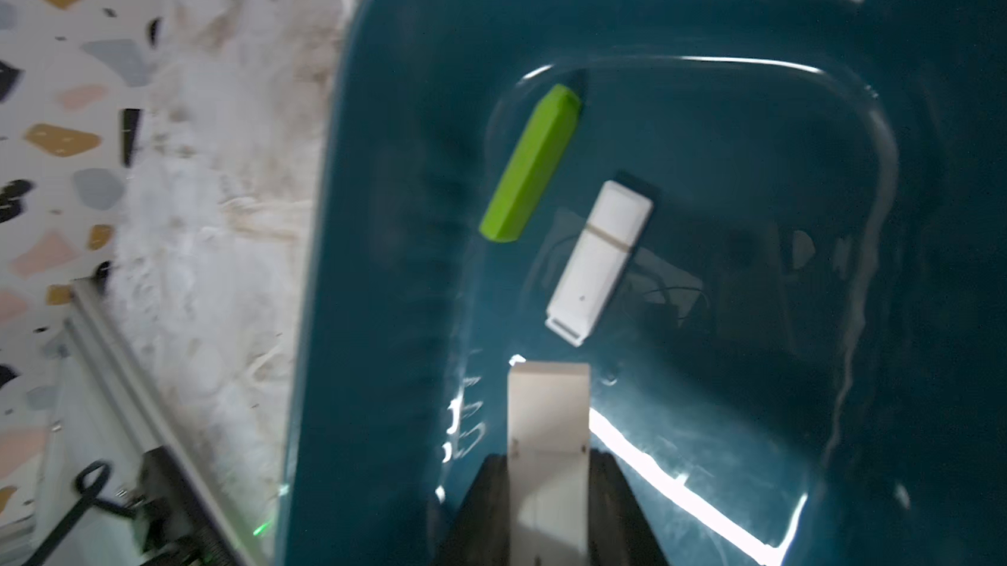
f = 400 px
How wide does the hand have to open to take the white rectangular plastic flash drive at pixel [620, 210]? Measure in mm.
About 18 millimeters.
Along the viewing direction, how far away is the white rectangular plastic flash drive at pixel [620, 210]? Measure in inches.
About 5.3 inches.
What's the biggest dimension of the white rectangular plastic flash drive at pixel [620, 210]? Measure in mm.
About 55 millimeters.
